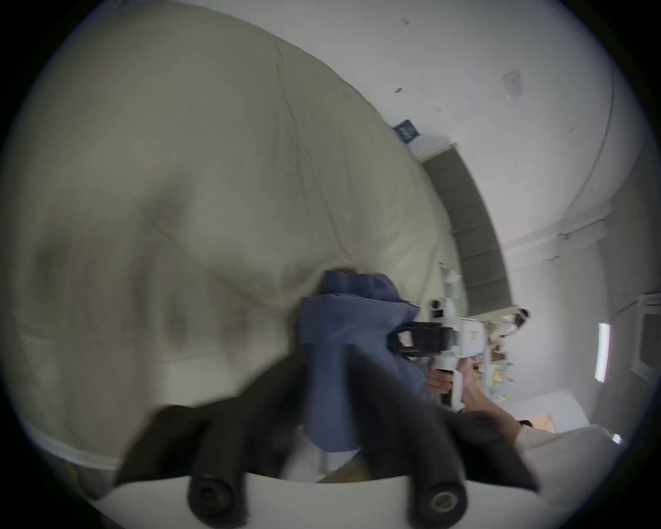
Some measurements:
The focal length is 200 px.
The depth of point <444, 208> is 105.4 centimeters.
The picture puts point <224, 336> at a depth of 11.9 centimeters.
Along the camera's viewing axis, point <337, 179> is 28.0 centimeters out.
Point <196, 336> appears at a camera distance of 10.5 centimeters.
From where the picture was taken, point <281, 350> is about 14.9 centimeters away.
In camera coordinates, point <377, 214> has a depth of 34.8 centimeters.
